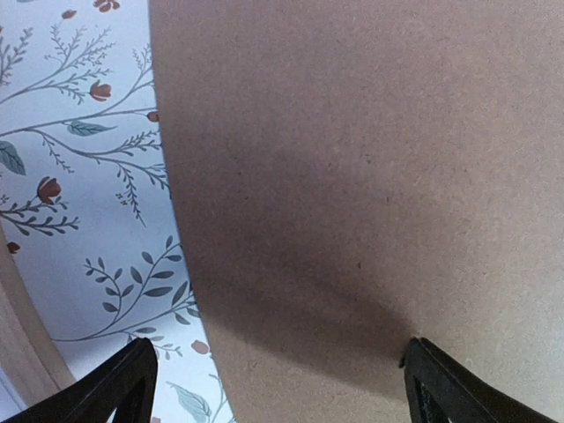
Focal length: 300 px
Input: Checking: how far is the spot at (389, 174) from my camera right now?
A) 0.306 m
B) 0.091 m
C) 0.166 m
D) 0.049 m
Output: B
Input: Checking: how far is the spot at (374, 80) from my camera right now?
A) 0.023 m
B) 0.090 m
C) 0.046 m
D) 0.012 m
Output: B
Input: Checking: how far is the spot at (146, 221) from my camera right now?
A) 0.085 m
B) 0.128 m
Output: B
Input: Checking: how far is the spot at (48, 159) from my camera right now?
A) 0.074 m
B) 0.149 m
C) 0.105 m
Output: C
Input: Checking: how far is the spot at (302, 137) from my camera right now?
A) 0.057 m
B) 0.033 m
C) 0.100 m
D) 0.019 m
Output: C
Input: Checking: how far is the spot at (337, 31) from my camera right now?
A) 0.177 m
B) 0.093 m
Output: B
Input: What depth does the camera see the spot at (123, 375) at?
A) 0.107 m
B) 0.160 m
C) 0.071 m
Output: C
